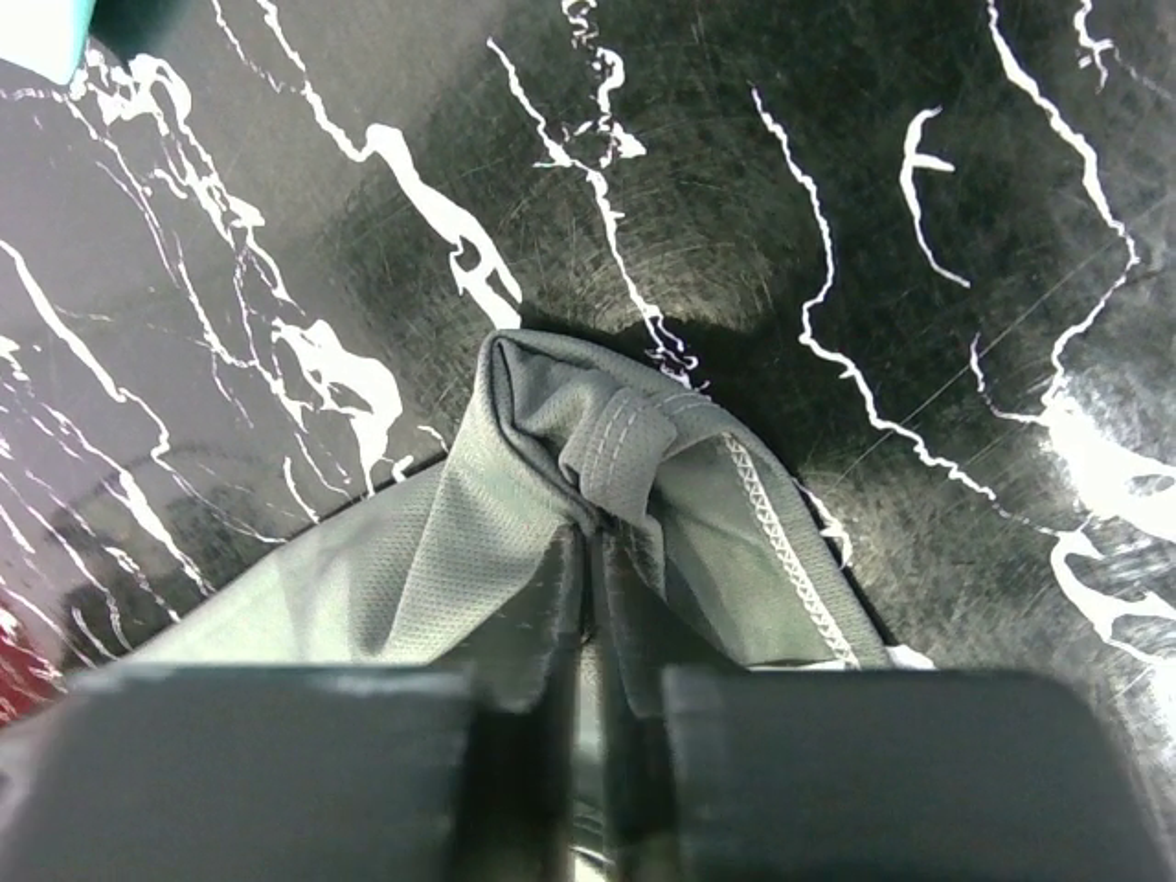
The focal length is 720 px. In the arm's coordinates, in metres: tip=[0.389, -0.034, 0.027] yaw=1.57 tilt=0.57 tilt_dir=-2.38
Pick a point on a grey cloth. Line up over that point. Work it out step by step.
Grey cloth: pixel (577, 436)
Where the gripper would land: (619, 502)
Offset right in the picture ≈ 0.000 m
Offset up in the picture ≈ 0.025 m
Picture right, in the arm's axes = (cos(yaw), sin(yaw)) = (cos(1.57), sin(1.57)) = (0.001, 1.000)
Picture up, in the arm's axes = (-sin(yaw), cos(yaw)) = (-1.000, 0.001)
Move = offset right × picture right + offset up × picture up = 0.000 × (0.001, 1.000) + 0.025 × (-1.000, 0.001) = (-0.025, 0.000) m
Target = tip + move = (0.389, -0.034) + (-0.025, 0.000) = (0.364, -0.034) m
Length of the move = √((-0.025)² + 0.000²) = 0.025 m
Already lined up (within 0.02 m)? 0.025 ≥ 0.02, so no
